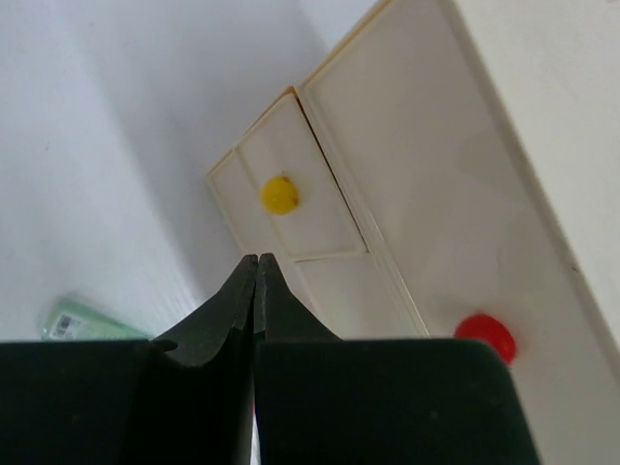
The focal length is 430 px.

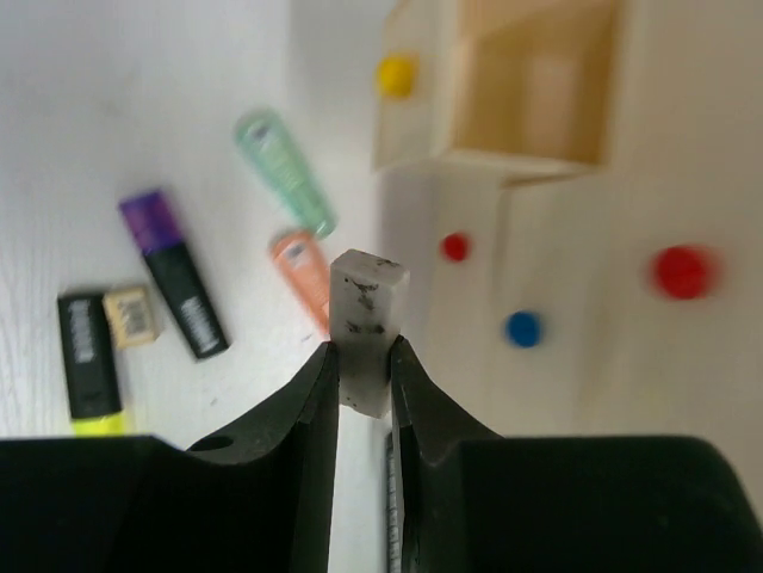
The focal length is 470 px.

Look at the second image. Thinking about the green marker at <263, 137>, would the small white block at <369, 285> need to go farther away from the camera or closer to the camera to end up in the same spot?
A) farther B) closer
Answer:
A) farther
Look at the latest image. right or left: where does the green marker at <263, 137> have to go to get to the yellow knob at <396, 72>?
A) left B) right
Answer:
B) right
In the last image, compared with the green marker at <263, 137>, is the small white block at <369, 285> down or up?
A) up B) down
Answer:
B) down
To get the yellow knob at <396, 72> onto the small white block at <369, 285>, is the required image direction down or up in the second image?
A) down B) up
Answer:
A) down
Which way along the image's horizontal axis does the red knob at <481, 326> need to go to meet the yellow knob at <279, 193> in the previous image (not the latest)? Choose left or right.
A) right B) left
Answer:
B) left
